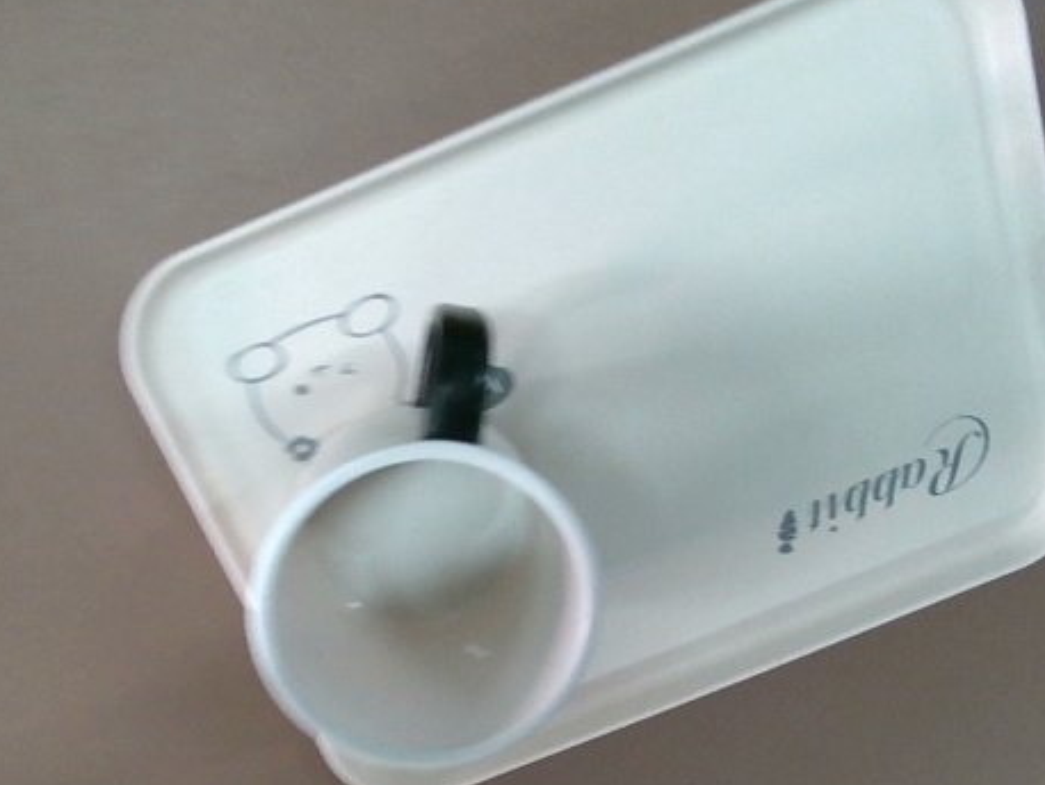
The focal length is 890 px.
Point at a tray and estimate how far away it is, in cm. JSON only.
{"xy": [760, 261], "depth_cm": 30.1}
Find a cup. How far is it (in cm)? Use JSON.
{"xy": [420, 587], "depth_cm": 32.4}
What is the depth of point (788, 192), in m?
0.295
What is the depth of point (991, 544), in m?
0.341
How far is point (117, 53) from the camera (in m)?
0.270
